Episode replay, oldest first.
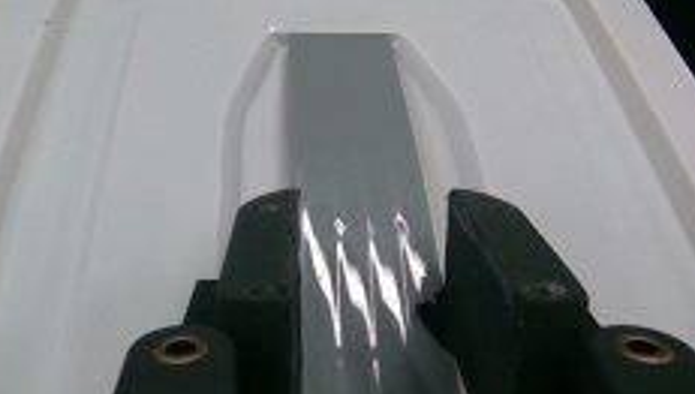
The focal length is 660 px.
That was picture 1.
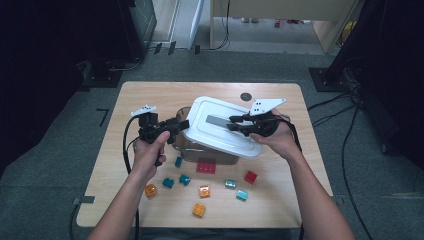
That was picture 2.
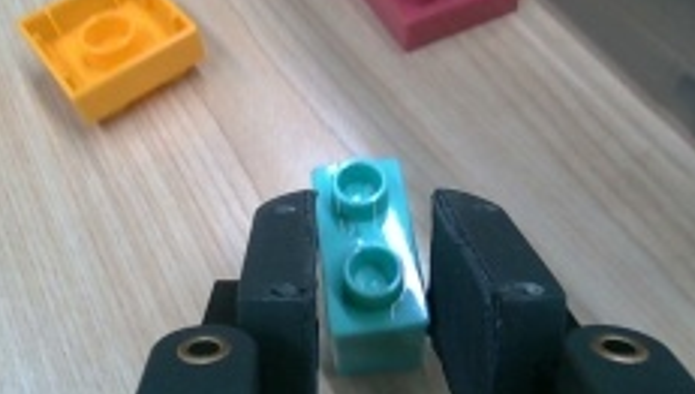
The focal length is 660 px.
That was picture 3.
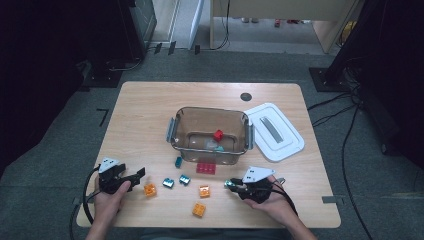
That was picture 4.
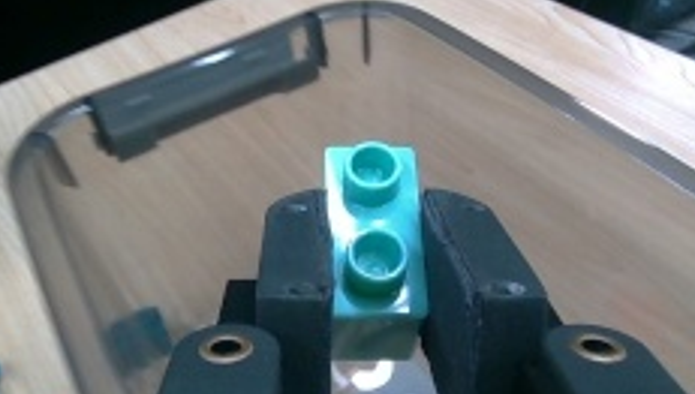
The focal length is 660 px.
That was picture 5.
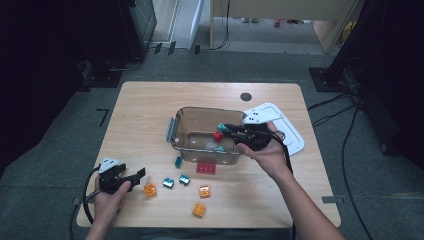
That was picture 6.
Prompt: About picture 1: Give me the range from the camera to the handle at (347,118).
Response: Looks like 13.6 centimetres.

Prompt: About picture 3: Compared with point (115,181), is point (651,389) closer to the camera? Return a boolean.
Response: true

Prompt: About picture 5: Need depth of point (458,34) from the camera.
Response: Maybe 24.5 centimetres.

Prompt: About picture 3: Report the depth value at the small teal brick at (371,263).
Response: 9.1 centimetres.

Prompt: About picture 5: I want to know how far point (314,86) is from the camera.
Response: It's about 27.7 centimetres away.

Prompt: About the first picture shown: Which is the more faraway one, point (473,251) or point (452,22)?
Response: Point (452,22) sits farther back.

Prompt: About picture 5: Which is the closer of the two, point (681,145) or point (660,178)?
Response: It looks like point (660,178) is nearer.

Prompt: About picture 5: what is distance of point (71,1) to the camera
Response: Point (71,1) sits about 103.2 centimetres away.

